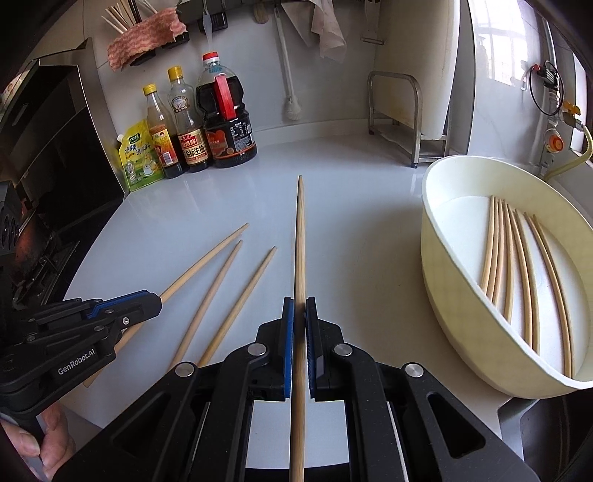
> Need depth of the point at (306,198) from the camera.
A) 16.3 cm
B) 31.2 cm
B
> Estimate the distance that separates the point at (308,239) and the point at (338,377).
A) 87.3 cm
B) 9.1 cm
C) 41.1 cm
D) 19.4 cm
D
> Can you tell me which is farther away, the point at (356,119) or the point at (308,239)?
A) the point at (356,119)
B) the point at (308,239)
A
